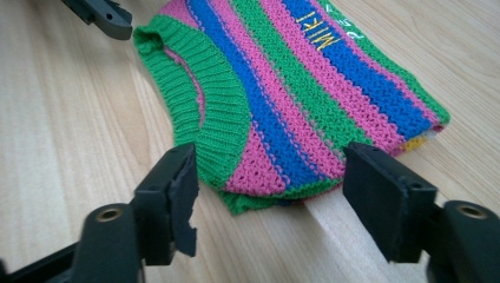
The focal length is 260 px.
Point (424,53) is 0.0cm above the table.
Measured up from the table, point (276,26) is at 2.0cm.
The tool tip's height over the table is 2.2cm.
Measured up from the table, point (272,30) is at 1.9cm.
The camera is 12.1cm above the table.
